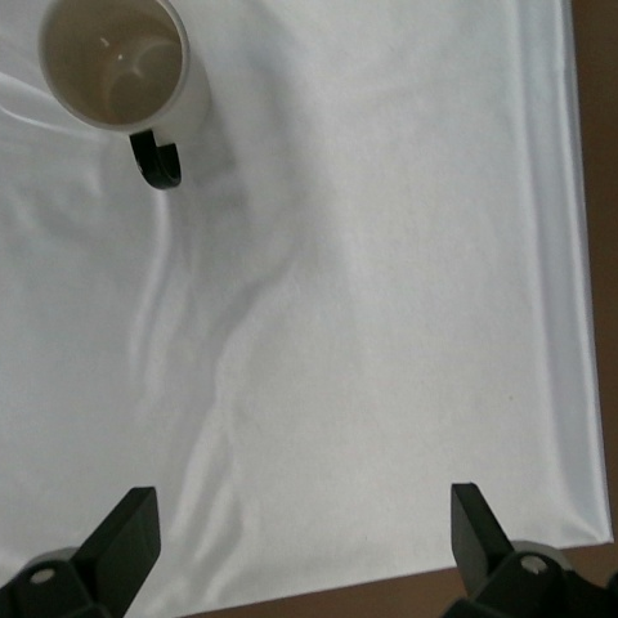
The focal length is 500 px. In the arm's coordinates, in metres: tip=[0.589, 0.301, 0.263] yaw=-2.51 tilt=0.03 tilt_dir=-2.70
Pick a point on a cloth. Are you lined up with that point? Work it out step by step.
Cloth: pixel (326, 331)
Going straight down, the gripper lands at: (312, 343)
Error right in the image ≈ 0.011 m
Error up in the image ≈ 0.010 m
Image right, in the arm's axes = (cos(yaw), sin(yaw)) = (cos(-2.51), sin(-2.51)) = (-0.807, -0.590)
Image up, in the arm's axes = (-sin(yaw), cos(yaw)) = (0.590, -0.807)
Move = error right × image right + error up × image up = 0.011 × (-0.807, -0.590) + 0.010 × (0.590, -0.807) = (-0.003, -0.015) m
New position = tip + move = (0.589, 0.301) + (-0.003, -0.015) = (0.586, 0.286) m
Distance to move = √((-0.003)² + (-0.015)²) = 0.015 m
Lined up (within 0.02 m)? 0.015 < 0.02, so yes
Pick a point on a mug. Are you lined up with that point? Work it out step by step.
Mug: pixel (120, 65)
Going straight down, the gripper lands at: (312, 343)
Error right in the image ≈ -0.146 m
Error up in the image ≈ 0.223 m
Image right, in the arm's axes = (cos(yaw), sin(yaw)) = (cos(-2.51), sin(-2.51)) = (-0.807, -0.590)
Image up, in the arm's axes = (-sin(yaw), cos(yaw)) = (0.590, -0.807)
Move = error right × image right + error up × image up = -0.146 × (-0.807, -0.590) + 0.223 × (0.590, -0.807) = (0.249, -0.094) m
New position = tip + move = (0.589, 0.301) + (0.249, -0.094) = (0.838, 0.207) m
Distance to move = √(0.249² + (-0.094)²) = 0.266 m
Lined up (within 0.02 m)? 0.266 ≥ 0.02, so no
